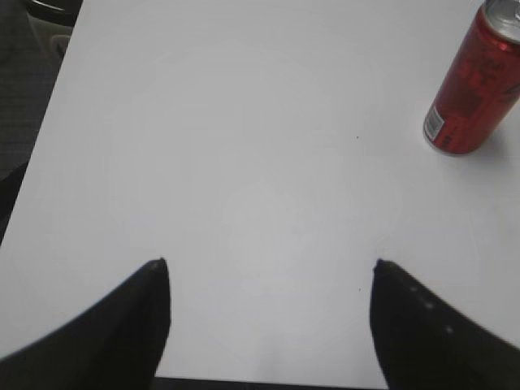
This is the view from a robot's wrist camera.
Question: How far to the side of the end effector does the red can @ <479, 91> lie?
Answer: 0.156 meters to the right

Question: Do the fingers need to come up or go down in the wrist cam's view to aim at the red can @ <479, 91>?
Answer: Up

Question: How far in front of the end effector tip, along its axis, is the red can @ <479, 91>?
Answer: Approx. 0.200 meters

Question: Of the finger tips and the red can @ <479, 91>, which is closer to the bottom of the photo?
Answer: The finger tips

